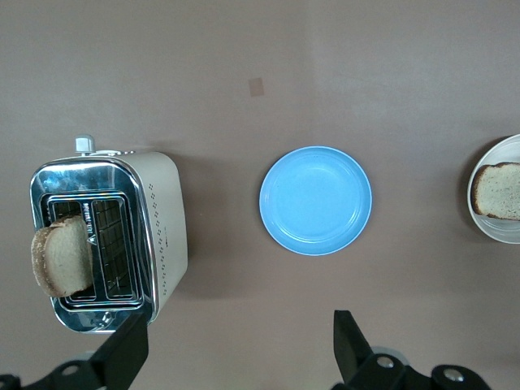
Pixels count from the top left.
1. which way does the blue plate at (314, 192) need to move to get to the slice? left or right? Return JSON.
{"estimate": "left"}
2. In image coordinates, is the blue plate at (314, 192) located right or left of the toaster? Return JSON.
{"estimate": "right"}
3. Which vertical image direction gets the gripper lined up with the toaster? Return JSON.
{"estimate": "up"}
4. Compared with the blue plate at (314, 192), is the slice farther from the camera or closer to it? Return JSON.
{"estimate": "closer"}
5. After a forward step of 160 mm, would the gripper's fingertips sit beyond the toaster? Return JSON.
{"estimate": false}
